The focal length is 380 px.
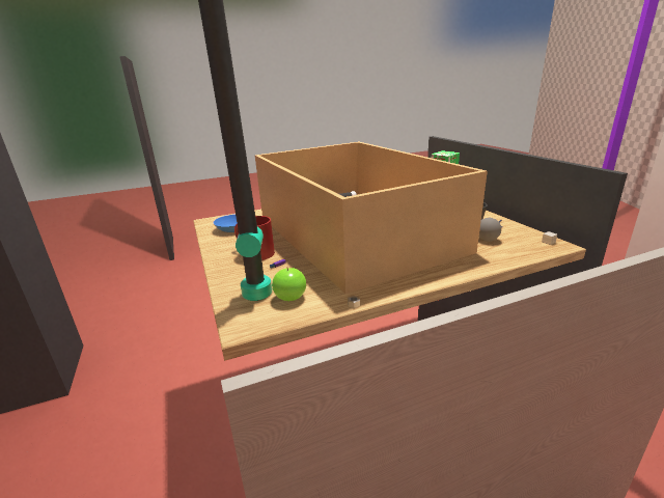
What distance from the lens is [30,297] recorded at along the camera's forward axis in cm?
145.3

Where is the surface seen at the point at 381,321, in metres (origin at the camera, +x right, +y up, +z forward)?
(0.261, -0.382, 2.007)

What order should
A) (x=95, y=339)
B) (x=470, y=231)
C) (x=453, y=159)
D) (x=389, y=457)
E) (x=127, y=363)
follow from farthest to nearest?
(x=95, y=339)
(x=127, y=363)
(x=453, y=159)
(x=470, y=231)
(x=389, y=457)

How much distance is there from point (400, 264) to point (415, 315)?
1.223 meters

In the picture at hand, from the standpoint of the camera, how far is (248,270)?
81.9 cm

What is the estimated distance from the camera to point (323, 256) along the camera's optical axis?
0.915 meters

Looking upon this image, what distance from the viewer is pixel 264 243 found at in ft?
3.307

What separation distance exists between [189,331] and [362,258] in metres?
1.482

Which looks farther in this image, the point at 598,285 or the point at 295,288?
the point at 295,288

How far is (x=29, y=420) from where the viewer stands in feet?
4.926

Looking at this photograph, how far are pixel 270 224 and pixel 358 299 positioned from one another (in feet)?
1.157

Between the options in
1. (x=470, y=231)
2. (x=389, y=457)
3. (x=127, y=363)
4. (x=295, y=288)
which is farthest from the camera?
(x=127, y=363)

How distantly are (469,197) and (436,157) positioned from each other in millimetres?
380

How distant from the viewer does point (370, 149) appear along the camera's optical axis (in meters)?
1.328

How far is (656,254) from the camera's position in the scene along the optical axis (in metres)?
0.649

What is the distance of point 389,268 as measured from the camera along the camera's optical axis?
0.880m

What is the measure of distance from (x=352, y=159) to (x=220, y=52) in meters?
0.807

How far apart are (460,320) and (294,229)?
63.9cm

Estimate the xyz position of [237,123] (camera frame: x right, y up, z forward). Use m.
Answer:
(-0.175, 0.231, 0.699)

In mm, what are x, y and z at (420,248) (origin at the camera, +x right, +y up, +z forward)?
(212, 1, 905)

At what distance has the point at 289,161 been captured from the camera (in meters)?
1.297

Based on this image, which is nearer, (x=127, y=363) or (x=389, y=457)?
(x=389, y=457)

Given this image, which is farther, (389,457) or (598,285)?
(598,285)
